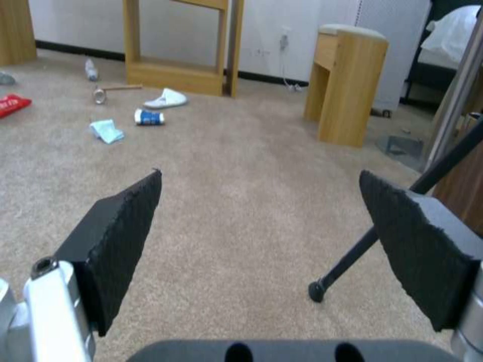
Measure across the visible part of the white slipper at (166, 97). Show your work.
True span ≈ 20.0 cm
Edges: (146, 101), (184, 95)
Span in pixels = √((184 − 146)² + (101 − 95)²) = 38 px
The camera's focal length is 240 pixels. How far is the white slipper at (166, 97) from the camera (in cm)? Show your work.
Depth = focal length × true span / span in pixels = 240 × 20.0 / 38 = 126.3 cm
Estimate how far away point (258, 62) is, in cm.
213.6
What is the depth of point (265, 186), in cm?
79.2
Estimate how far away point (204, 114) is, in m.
1.232
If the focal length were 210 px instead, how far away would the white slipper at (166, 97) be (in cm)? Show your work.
Depth = focal length × true span / span in pixels = 210 × 20.0 / 38 = 110.5 cm
